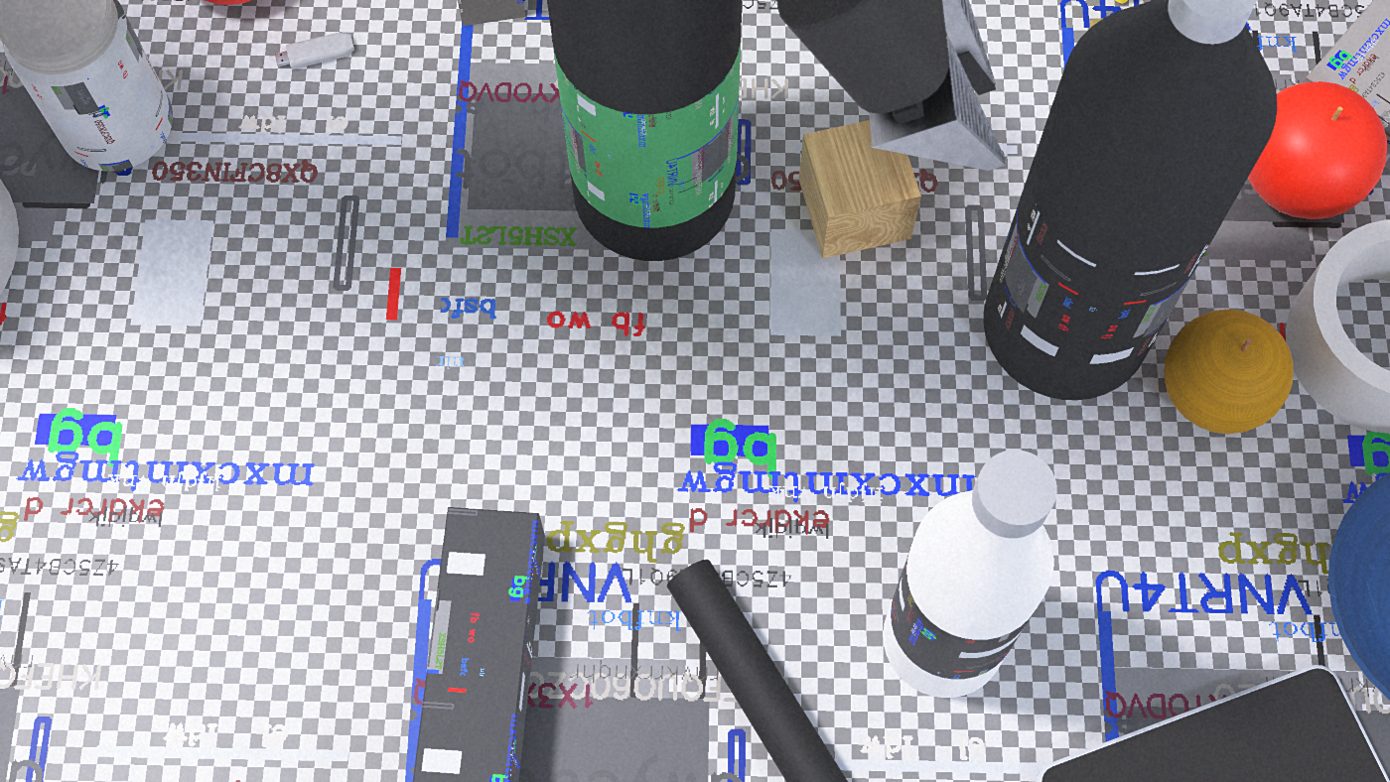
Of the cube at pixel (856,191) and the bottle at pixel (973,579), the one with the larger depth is the cube.
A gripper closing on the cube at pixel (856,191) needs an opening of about 6 centimetres.
